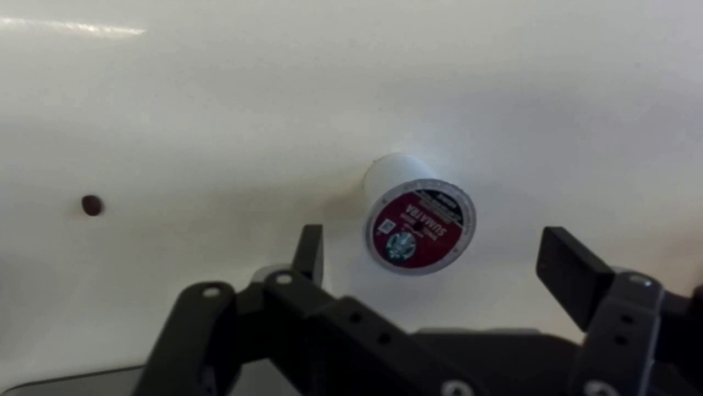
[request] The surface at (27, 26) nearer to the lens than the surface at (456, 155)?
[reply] Yes.
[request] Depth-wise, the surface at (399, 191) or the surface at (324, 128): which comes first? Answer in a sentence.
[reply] When the surface at (399, 191) and the surface at (324, 128) are compared by distance to the camera, the closer is the surface at (399, 191).
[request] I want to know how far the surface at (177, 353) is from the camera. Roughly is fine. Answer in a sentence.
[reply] The range from the camera to the surface at (177, 353) is 9 cm.
